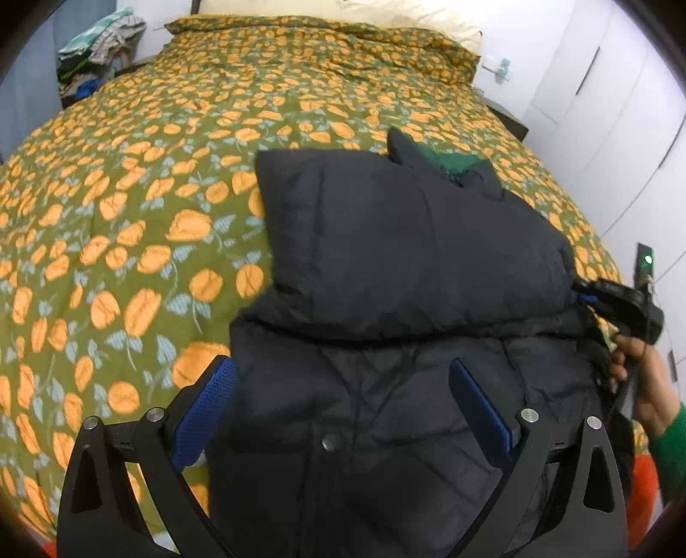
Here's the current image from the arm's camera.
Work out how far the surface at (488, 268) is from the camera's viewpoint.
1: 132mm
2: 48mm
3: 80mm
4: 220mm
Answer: 4: 220mm
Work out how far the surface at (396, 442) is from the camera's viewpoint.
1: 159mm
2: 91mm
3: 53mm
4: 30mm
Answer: 1: 159mm
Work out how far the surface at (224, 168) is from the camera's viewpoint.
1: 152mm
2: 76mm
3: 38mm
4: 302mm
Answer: 4: 302mm
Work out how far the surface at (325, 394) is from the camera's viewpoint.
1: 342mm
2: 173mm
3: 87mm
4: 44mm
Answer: 2: 173mm
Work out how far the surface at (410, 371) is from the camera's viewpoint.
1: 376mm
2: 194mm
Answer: 2: 194mm
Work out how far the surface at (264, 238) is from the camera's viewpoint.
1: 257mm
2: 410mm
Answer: 1: 257mm
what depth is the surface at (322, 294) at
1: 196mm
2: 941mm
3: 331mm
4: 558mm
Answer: 1: 196mm
